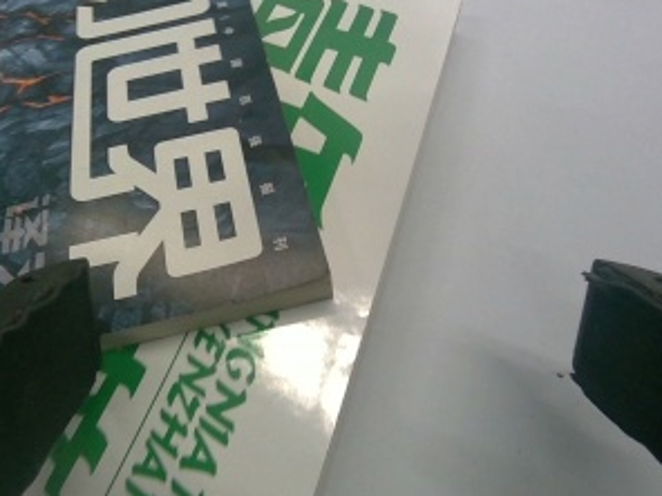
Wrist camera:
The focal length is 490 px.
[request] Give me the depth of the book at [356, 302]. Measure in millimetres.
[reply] 102 millimetres
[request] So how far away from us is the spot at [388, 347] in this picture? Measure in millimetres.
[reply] 115 millimetres
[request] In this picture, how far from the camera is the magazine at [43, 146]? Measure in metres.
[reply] 0.102 metres
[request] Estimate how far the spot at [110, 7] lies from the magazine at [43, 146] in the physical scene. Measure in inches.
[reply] 2.3 inches
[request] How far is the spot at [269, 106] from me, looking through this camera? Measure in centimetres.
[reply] 11.2 centimetres
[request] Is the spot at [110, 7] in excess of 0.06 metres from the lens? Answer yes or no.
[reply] Yes
